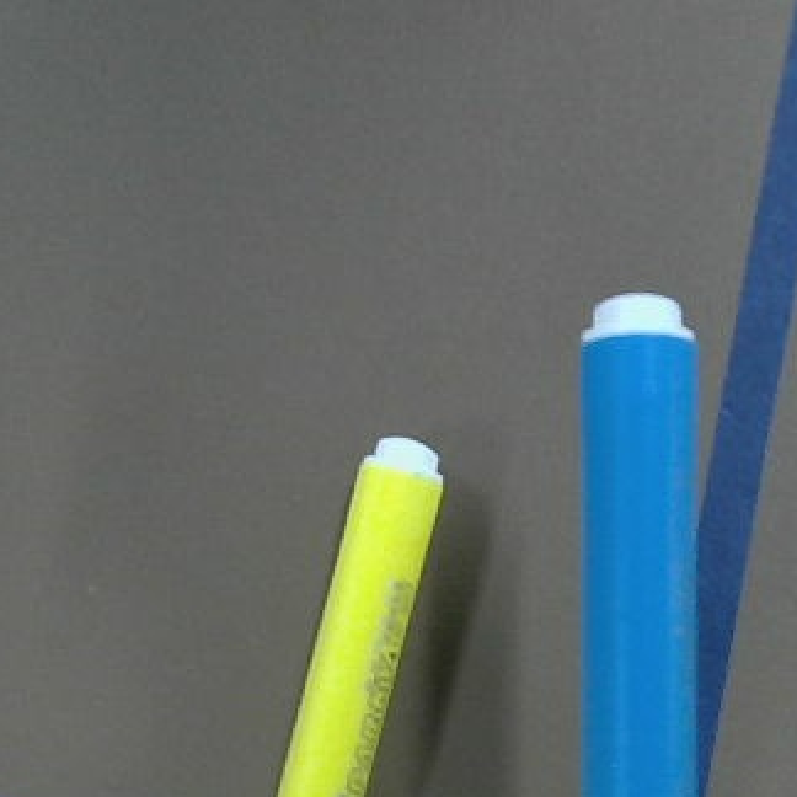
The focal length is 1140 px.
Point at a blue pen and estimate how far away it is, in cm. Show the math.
Position in the image: (635, 357)
Endpoints: (584, 707), (692, 707)
Apparent size = 692 - 584 = 108 px
Physical size: about 1.3 cm
Depth = focal length * physical size / apparent size = 1140 * 1.3 / 108 = 13.7 cm
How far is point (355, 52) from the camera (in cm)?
22.5
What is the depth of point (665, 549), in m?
0.136
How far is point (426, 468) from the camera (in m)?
0.209
